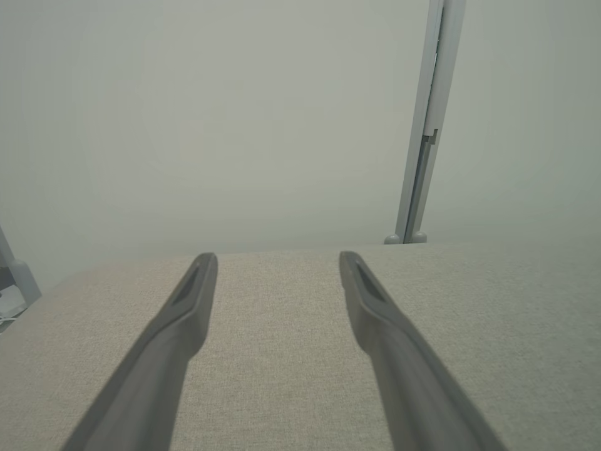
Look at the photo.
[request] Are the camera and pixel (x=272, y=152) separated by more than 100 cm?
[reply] no
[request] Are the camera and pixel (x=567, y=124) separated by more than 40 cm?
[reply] yes
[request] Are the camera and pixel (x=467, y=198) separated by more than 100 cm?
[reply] no
